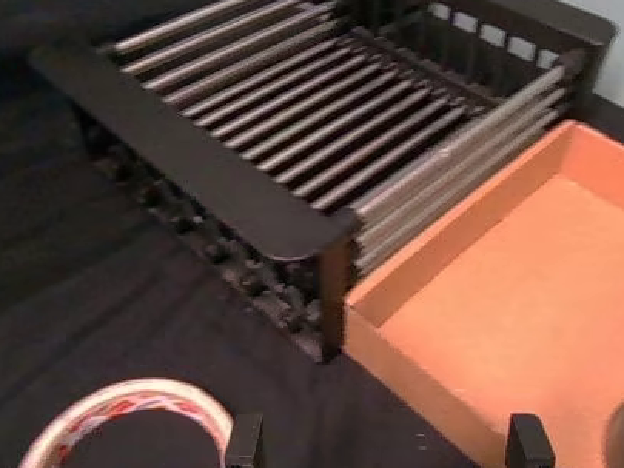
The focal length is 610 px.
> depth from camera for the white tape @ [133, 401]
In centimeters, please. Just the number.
28.0
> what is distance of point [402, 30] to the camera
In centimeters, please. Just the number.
45.3
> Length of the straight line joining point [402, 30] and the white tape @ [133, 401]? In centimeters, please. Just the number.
32.3
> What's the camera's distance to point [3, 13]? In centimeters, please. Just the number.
56.4
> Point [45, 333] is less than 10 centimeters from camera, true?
No.
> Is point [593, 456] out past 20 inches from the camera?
No.
